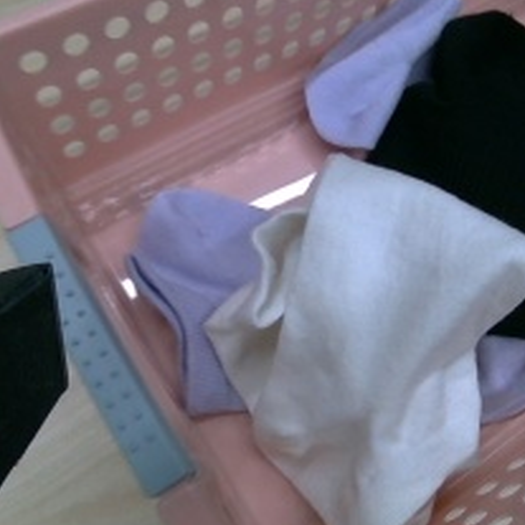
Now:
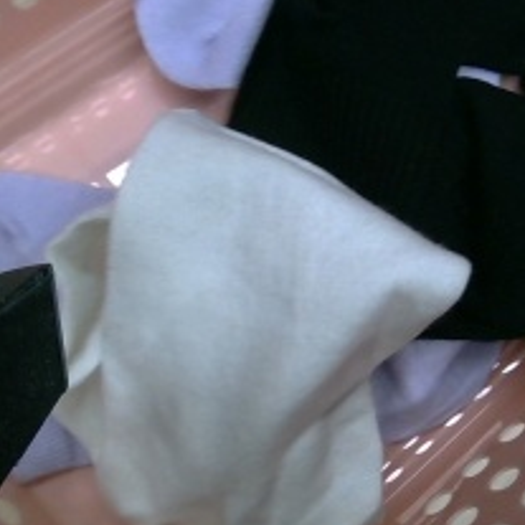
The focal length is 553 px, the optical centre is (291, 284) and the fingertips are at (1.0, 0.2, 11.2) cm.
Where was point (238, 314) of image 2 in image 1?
[394, 280]
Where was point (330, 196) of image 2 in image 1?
[465, 205]
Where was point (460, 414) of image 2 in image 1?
out of view
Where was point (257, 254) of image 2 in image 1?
[411, 240]
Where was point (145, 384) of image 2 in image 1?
[321, 326]
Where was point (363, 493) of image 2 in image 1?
[466, 435]
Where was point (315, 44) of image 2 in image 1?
[435, 122]
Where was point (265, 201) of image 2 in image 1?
[417, 207]
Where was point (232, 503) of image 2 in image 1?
[377, 418]
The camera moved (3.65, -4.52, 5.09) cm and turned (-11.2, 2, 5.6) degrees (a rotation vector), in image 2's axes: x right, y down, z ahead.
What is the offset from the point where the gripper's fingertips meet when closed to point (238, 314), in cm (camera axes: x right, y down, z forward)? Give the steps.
Same point in image 1: (394, 280)
Lens distortion: small
Without the rotation = (394, 280) rotated by (11.2, -2, -5.6) degrees = (370, 161)
Shift in y = 161 - 314 = -153 px
Pixels from centre = 161 - 284 = -123 px
Depth = (focal length * move down - pixels from centre * move ahead) / shift = (553 * (-4.52) - (-123) * 5.09) / (-153) = (-2499.56 - (-626.07)) / (-153) = -1873.49 / (-153) = 12.2 cm
Right of the camera = (x - centre x) * depth / focal length = (238 - 291) * 12.2 / 553 = -1.2 cm
Down from the camera = (y - centre y) * depth / focal length = (314 - 284) * 12.2 / 553 = 0.7 cm
Offset = (right, down, depth) - fingertips = (-1.2, 0.7, 12.2) - (1.0, 0.2, 11.2) = (-2.2, 0.5, 1.0) cm
Between the fingers? maybe
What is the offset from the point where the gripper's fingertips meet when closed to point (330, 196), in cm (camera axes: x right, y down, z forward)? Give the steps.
Same point in image 1: (465, 205)
Lens distortion: small
Without the rotation = (465, 205) rotated by (11.2, -2, -5.6) degrees = (438, 75)
Shift in y = 75 - 196 = -121 px
Pixels from centre = 75 - 284 = -209 px
Depth = (focal length * move down - pixels from centre * move ahead) / shift = (553 * (-4.52) - (-209) * 5.09) / (-121) = (-2499.56 - (-1063.81)) / (-121) = -1435.75 / (-121) = 11.9 cm
Right of the camera = (x - centre x) * depth / focal length = (330 - 291) * 11.9 / 553 = 0.8 cm
Down from the camera = (y - centre y) * depth / focal length = (196 - 284) * 11.9 / 553 = -1.9 cm
Offset = (right, down, depth) - fingertips = (0.8, -1.9, 11.9) - (1.0, 0.2, 11.2) = (-0.2, -2.1, 0.7) cm
Between the fingers? maybe
